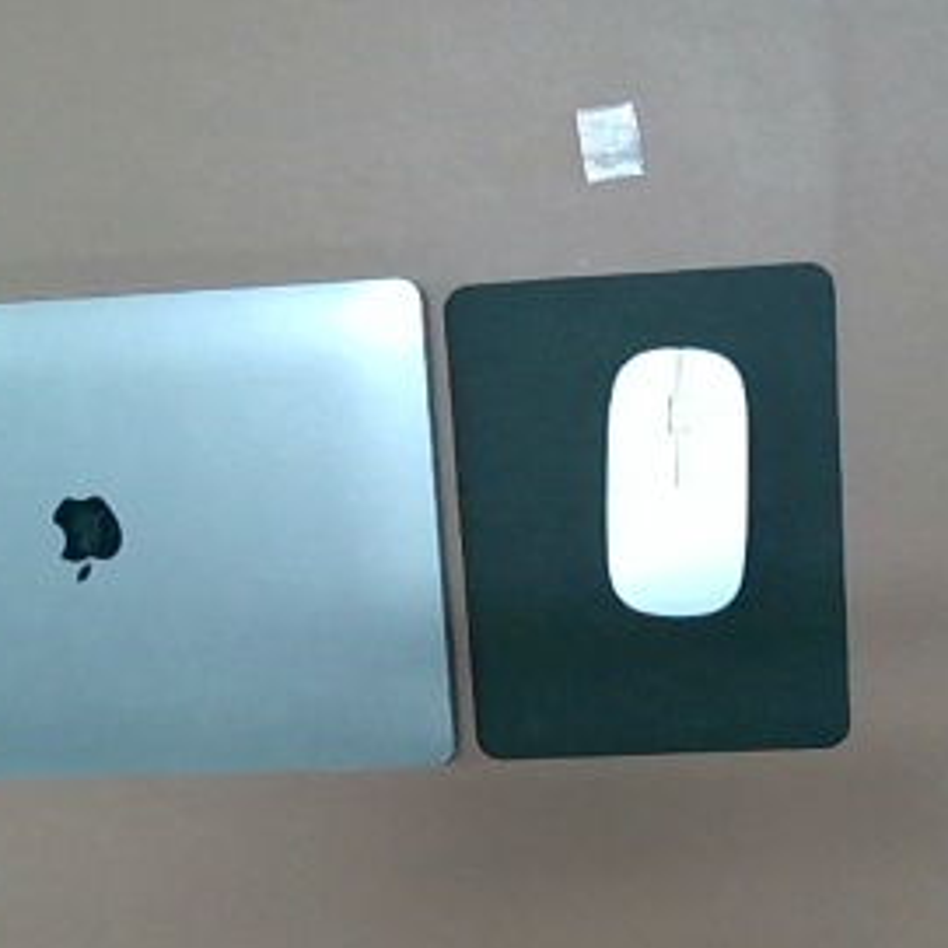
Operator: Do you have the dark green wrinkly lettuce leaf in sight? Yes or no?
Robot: No.
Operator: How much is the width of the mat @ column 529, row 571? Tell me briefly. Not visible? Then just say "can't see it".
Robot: The mat @ column 529, row 571 is approximately 16.1 cm in width.
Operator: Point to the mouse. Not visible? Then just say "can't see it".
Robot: column 673, row 477
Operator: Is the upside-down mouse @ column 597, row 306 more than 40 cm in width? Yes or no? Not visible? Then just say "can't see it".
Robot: can't see it
